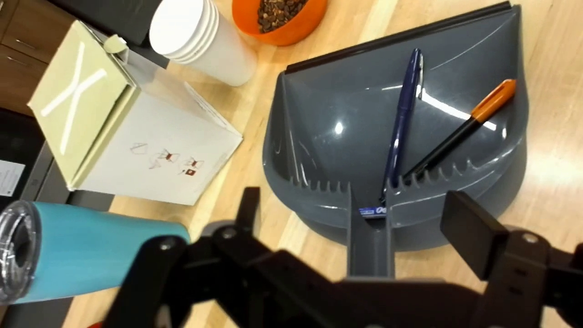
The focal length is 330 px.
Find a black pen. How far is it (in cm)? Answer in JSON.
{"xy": [448, 140], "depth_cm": 28.8}
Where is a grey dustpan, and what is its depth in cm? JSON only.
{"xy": [328, 118], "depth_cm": 35.8}
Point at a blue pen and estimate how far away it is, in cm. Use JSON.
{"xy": [403, 118], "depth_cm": 31.0}
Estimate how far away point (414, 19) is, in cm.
33.8
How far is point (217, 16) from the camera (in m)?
0.358
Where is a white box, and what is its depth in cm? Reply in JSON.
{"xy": [154, 146], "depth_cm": 33.4}
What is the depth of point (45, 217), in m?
0.297
